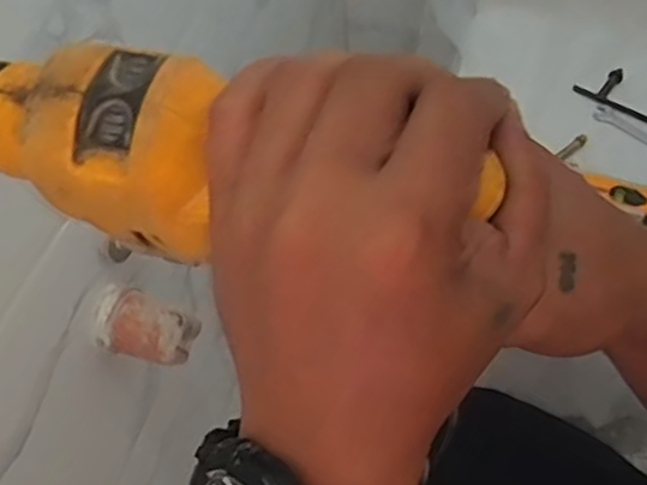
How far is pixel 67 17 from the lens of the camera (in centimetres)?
51.7

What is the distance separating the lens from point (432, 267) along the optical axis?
170mm

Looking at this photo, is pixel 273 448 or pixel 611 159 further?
pixel 611 159

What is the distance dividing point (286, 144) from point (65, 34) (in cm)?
38.3

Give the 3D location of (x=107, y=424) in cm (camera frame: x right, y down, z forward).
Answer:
(-22.5, 19.0, 74.6)

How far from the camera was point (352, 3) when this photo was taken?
1.22 m

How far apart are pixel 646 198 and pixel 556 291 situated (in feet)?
1.71

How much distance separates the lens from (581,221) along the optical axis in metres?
0.25

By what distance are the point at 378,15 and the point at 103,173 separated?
1.09 m

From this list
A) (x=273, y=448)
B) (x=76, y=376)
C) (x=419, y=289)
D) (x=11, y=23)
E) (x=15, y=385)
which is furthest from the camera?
(x=76, y=376)

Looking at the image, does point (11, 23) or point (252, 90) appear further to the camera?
point (11, 23)

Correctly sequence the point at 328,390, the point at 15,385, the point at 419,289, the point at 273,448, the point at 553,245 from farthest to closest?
the point at 15,385 > the point at 553,245 > the point at 273,448 > the point at 328,390 > the point at 419,289

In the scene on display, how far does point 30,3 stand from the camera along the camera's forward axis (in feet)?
1.56

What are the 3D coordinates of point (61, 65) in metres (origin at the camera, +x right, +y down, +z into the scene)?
(-0.084, -0.057, 0.230)

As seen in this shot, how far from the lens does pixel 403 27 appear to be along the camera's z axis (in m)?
1.24

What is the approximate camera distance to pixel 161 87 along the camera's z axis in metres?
0.22

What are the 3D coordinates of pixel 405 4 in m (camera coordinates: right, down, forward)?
(0.139, -0.404, 1.205)

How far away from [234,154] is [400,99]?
4.8cm

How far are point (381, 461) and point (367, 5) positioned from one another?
1123 mm

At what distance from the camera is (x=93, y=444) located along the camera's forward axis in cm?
73.9

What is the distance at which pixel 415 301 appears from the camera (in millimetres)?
171

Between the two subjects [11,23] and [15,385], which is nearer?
[11,23]

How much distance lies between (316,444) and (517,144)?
0.11m
